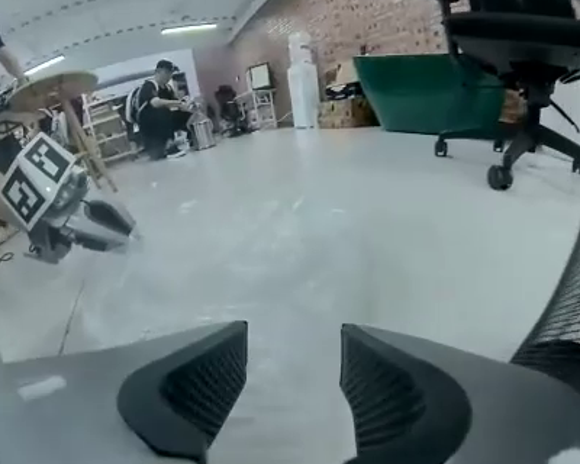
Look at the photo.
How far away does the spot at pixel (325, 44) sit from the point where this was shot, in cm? Approx. 228.1cm.
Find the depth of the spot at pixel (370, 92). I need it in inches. Approx. 58.5in.
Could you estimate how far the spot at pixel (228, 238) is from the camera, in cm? Approx. 40.3cm.
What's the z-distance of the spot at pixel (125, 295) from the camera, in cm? Approx. 28.3cm.
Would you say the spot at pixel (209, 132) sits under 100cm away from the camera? No.
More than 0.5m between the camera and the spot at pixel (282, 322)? No.
